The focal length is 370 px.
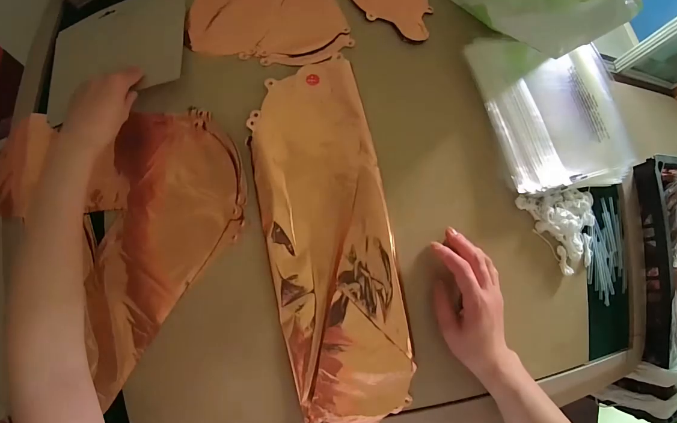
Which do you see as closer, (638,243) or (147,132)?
(147,132)

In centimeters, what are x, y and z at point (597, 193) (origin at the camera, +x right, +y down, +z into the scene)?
(37.6, -3.9, 44.3)

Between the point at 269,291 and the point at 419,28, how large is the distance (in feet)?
1.235

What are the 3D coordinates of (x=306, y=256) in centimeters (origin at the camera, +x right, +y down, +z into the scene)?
(-3.3, 4.5, 37.6)

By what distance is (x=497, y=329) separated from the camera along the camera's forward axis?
344mm

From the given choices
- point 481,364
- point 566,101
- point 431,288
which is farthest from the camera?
point 566,101

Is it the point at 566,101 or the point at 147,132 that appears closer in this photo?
the point at 147,132

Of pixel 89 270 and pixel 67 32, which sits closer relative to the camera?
pixel 89 270

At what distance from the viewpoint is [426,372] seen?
1.196 feet

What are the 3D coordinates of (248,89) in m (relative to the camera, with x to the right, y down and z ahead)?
(-0.102, -0.142, 0.403)

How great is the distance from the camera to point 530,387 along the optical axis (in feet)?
1.070

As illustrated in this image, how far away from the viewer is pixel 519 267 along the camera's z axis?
41.0 centimetres

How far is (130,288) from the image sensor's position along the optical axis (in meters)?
0.358

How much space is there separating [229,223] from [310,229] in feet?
0.280

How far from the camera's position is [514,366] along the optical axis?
33.9 cm

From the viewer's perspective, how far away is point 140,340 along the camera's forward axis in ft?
1.147

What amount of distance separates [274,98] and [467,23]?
292 millimetres

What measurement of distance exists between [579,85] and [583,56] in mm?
70

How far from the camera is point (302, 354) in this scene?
358 mm

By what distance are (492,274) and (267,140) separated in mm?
279

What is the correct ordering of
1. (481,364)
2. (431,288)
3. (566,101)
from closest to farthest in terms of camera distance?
1. (481,364)
2. (431,288)
3. (566,101)

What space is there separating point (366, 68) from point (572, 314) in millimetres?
405

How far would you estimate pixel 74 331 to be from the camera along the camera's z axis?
23.9 cm
